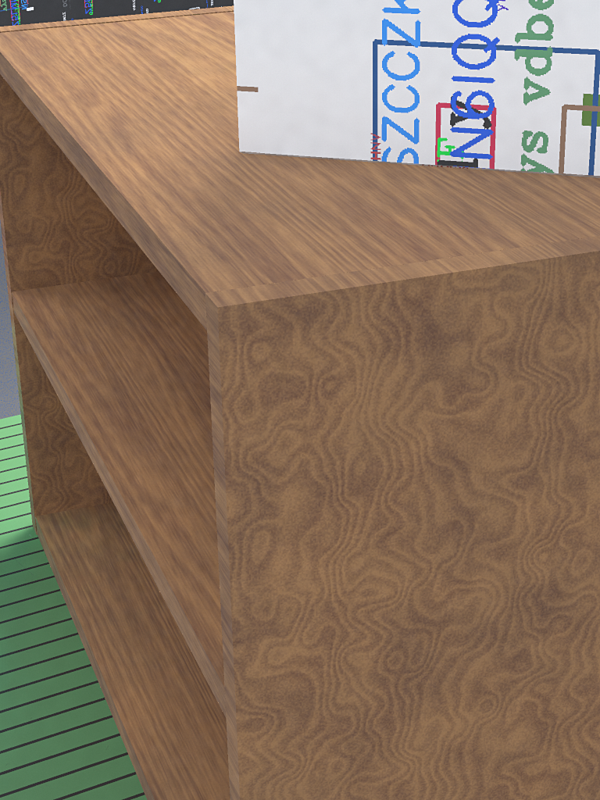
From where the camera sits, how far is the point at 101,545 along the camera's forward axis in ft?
2.780

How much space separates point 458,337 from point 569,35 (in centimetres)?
12.2

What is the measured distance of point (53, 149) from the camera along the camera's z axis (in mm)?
799

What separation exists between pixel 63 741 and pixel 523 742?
25.8 centimetres

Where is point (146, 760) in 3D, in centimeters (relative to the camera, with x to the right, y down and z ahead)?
(-6.6, 15.6, 68.0)

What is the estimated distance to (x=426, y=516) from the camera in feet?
1.581

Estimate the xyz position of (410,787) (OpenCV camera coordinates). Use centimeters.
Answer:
(3.7, 12.9, 52.4)

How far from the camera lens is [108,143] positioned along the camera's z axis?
584 mm

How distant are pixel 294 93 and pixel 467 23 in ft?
0.218

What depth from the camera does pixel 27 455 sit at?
2.835 feet

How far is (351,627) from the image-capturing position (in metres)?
0.489

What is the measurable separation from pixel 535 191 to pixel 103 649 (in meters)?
0.349

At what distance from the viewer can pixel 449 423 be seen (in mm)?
471

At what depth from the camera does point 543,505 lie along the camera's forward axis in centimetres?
49.6

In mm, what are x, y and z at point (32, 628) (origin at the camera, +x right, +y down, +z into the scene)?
(-136, 116, 797)

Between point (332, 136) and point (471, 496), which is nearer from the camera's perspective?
point (471, 496)

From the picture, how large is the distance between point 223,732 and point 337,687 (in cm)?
21.3

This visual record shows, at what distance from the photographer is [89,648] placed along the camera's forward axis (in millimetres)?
763

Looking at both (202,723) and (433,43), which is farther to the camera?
(202,723)

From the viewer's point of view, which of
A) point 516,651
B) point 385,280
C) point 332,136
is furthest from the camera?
point 332,136

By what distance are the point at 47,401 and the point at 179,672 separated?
0.189 m

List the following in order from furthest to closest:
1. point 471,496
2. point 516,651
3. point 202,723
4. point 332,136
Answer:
point 202,723
point 332,136
point 516,651
point 471,496
